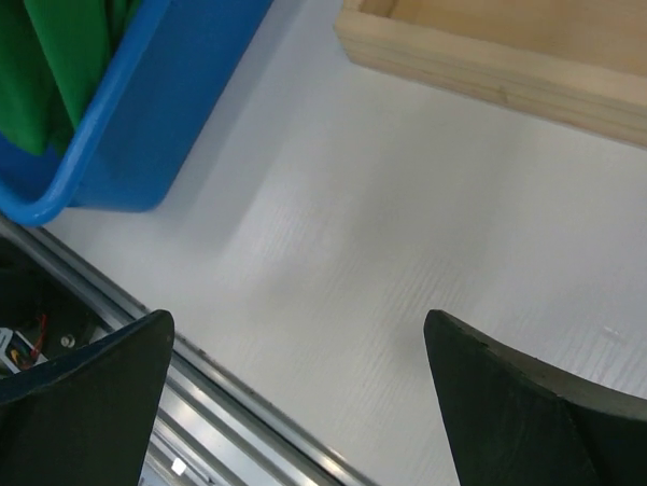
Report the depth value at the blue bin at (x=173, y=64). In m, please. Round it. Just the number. 0.33
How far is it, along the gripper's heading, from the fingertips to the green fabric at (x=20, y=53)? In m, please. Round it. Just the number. 0.20
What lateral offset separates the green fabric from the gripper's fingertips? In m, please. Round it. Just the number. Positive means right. -0.19
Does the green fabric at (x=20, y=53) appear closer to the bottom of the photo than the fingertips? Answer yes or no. no
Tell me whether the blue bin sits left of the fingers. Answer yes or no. yes
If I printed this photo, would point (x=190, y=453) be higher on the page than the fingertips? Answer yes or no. no
